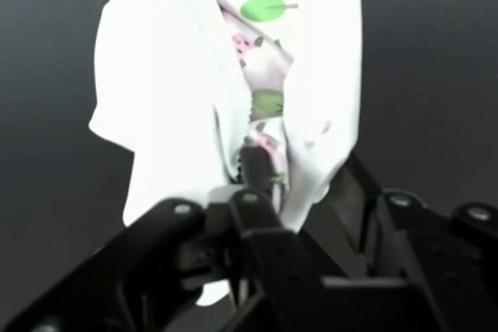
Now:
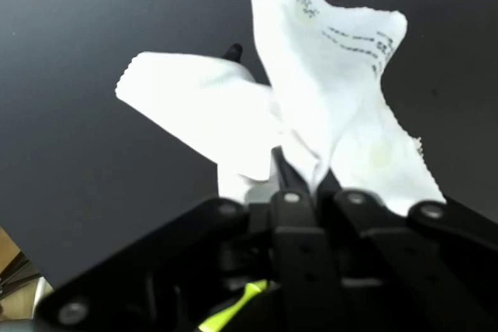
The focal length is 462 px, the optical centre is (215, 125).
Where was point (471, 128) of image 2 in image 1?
hidden
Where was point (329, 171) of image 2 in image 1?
moved
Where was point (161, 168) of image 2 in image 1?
[60, 170]
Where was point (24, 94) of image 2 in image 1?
out of view
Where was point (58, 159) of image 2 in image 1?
out of view
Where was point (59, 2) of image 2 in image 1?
out of view
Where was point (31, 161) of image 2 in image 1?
out of view
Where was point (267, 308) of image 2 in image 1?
on the gripper
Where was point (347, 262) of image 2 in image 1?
on the gripper
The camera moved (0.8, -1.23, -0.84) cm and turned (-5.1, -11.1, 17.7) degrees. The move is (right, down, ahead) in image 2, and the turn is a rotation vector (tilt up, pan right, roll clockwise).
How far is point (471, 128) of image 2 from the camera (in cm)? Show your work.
Same point in image 1: hidden, so can't triangulate
Estimated depth ≈ 41.7 cm
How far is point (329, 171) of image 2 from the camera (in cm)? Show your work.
Same point in image 1: it moved, so can't triangulate
Estimated depth ≈ 14.8 cm
